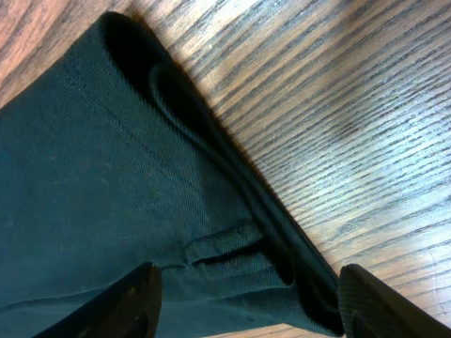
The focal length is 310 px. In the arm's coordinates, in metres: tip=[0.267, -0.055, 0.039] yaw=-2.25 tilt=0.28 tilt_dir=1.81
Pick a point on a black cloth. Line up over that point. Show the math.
Black cloth: at (106, 183)
Going straight down, the gripper lands at: (268, 183)
Offset right in the picture ≈ -0.075 m
Offset up in the picture ≈ -0.008 m
Picture right, in the arm's axes = (cos(yaw), sin(yaw)) = (cos(-2.25), sin(-2.25)) = (-0.628, -0.778)
Picture up, in the arm's axes = (-sin(yaw), cos(yaw)) = (0.778, -0.628)
Move = offset right * picture right + offset up * picture up = -0.075 * (-0.628, -0.778) + (-0.008) * (0.778, -0.628) = (0.041, 0.063) m
New position = tip + move = (0.267, -0.055) + (0.041, 0.063) = (0.308, 0.008) m
Length of the move = sqrt(0.041^2 + 0.063^2) = 0.075 m
Lined up before the move (within 0.02 m)? 0.075 >= 0.02, so no
